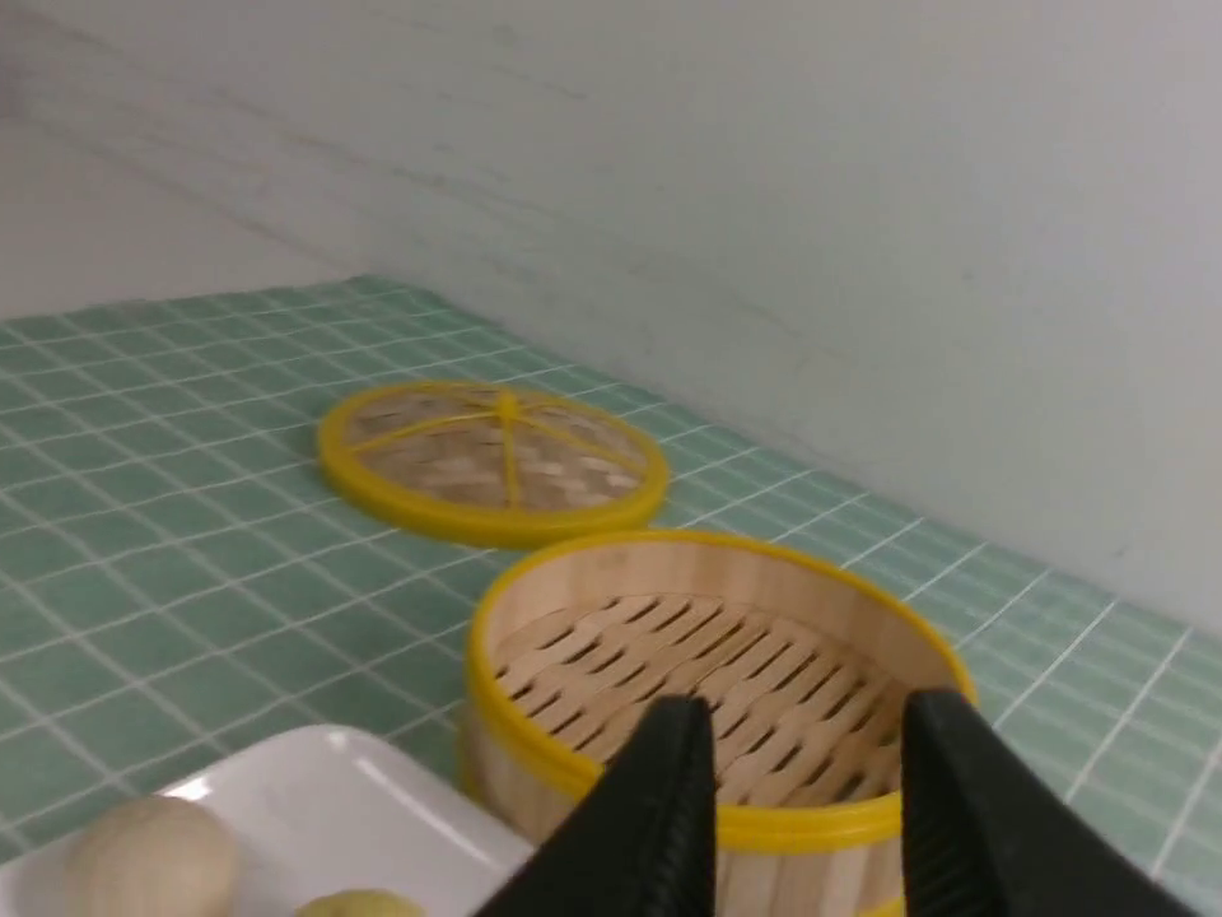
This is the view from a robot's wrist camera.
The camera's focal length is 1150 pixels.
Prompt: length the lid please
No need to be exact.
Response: 220 millimeters.

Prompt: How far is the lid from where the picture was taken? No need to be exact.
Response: 716 millimeters.

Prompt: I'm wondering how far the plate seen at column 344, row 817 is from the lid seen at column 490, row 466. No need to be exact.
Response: 303 millimeters.

